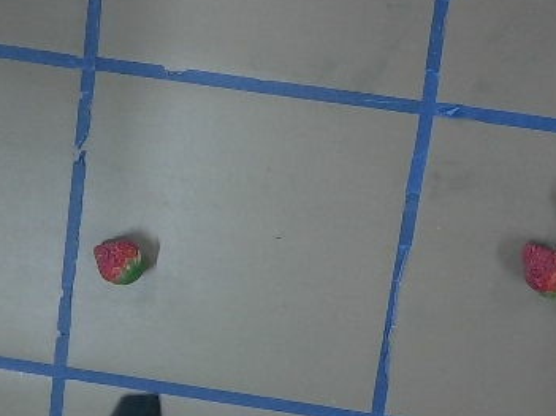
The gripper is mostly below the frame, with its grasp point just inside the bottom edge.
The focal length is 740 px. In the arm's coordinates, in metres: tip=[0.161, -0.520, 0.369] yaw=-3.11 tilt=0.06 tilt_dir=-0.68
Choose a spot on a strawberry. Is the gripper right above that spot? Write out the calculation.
Strawberry: pixel (547, 266)
Where the gripper would land: (371, 190)
Gap right in the image ≈ 0.118 m
Gap up in the image ≈ -0.052 m
Image right, in the arm's axes = (cos(yaw), sin(yaw)) = (cos(-3.11), sin(-3.11)) = (-1.000, -0.032)
Image up, in the arm's axes = (-sin(yaw), cos(yaw)) = (0.032, -1.000)
Move = gap right * image right + gap up * image up = 0.118 * (-1.000, -0.032) + (-0.052) * (0.032, -1.000) = (-0.120, 0.048) m
Target = tip + move = (0.161, -0.520) + (-0.120, 0.048) = (0.041, -0.472) m
Distance to move = sqrt((-0.120)^2 + 0.048^2) = 0.129 m
Lined up (within 0.02 m)? 0.129 >= 0.02, so no
